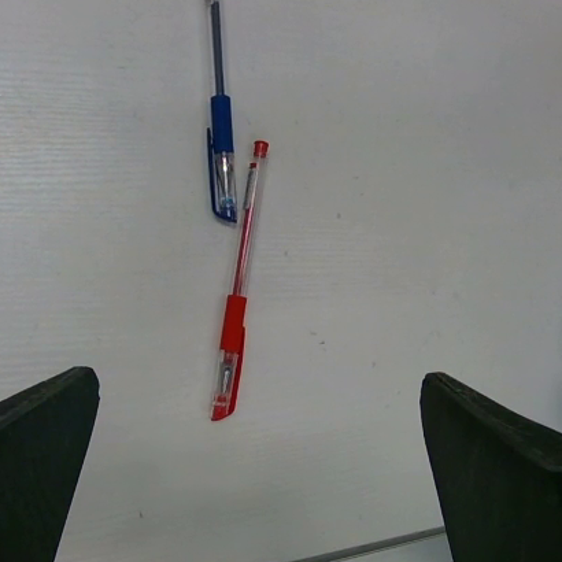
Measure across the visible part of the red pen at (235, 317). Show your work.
Real size ~ 14.7 cm
Opposite edges: (223, 418), (258, 141)
Size in the image = sqrt((258 - 223)**2 + (418 - 141)**2) = 279 px
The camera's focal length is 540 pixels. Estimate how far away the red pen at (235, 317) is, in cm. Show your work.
Depth = focal length * real size / size in the image = 540 * 14.7 / 279 = 28.5 cm
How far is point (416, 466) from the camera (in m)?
0.322
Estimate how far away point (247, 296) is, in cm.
28.6
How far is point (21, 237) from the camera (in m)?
0.248
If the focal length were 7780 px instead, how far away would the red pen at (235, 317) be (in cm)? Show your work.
Depth = focal length * real size / size in the image = 7780 * 14.7 / 279 = 409.9 cm
